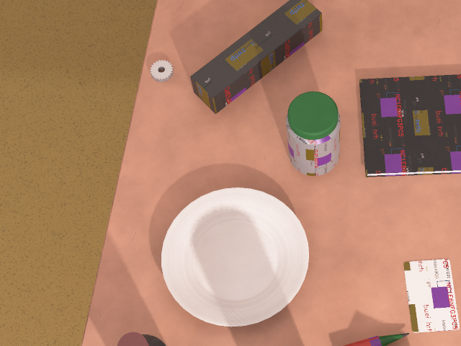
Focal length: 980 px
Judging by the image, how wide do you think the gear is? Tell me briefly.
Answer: My estimate is 3 cm.
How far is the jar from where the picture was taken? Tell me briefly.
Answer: That's 112 cm.
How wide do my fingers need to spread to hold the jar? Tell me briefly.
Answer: Around 6 cm, I'd say.
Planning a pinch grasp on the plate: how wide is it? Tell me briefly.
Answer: 17 cm or so.
